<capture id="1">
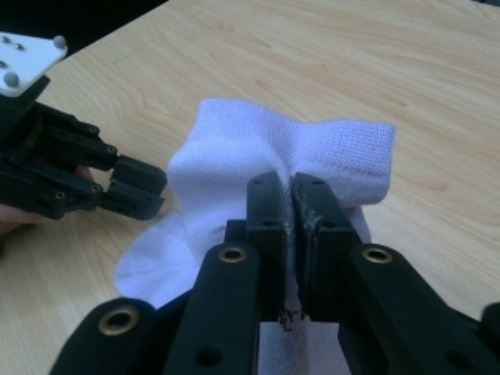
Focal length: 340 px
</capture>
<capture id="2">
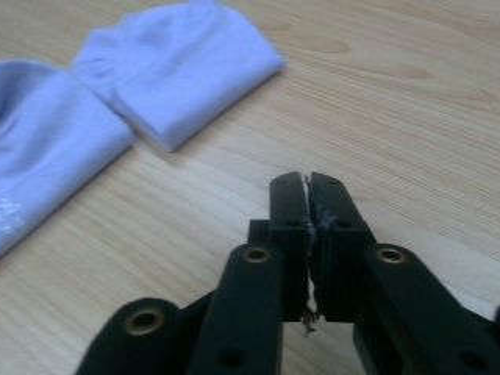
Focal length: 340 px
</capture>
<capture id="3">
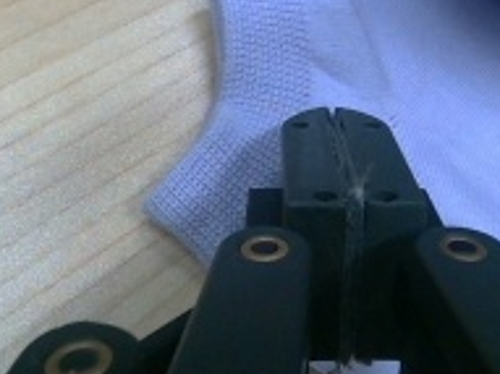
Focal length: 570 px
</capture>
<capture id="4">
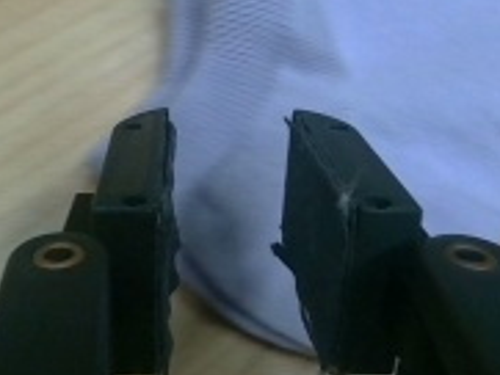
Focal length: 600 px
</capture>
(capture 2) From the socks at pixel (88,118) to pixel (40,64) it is three centimetres.
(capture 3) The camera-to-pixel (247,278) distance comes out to seven centimetres.
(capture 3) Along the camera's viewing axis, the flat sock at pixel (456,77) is eleven centimetres out.
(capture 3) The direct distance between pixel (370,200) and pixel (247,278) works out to two centimetres.
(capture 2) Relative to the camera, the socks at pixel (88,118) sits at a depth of seventeen centimetres.
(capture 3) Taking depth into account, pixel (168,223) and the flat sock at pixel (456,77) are six centimetres apart.
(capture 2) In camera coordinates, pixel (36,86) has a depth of eighteen centimetres.
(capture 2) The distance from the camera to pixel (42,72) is seventeen centimetres.
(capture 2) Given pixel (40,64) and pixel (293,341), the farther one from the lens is pixel (40,64).
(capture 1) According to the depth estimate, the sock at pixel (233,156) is eleven centimetres from the camera.
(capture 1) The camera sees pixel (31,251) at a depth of twenty-nine centimetres.
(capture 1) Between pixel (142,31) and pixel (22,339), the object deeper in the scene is pixel (142,31).
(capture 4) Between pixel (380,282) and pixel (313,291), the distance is one centimetre.
